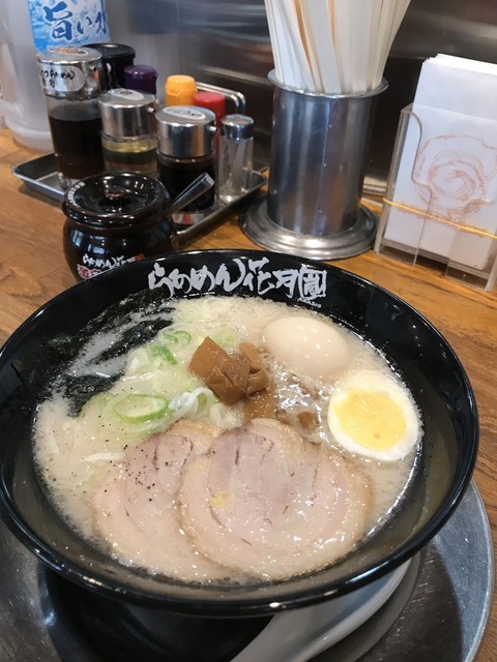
Seen from the camera, the halved soft boiled egg at x=374, y=416 lies at a depth of 45 cm.
Seen from the camera, the soy sauce bottle at x=74, y=110 lies at a depth of 64 cm.
Looking at the surface at x=414, y=443 and the surface at x=304, y=94, the one further back is the surface at x=304, y=94.
Ranking the surface at x=348, y=175 and the surface at x=300, y=419 by depth, the farther comes out as the surface at x=348, y=175.
The estimated depth of the sliced chashu pork at x=272, y=502 from the camera is 41 cm.
In the real scene, the sliced chashu pork at x=272, y=502 and the halved soft boiled egg at x=374, y=416 are separated by 8 cm, point to point.
The real-world distance between the surface at x=348, y=175 and the soy sauce bottle at x=74, y=110 is approximately 21 cm.
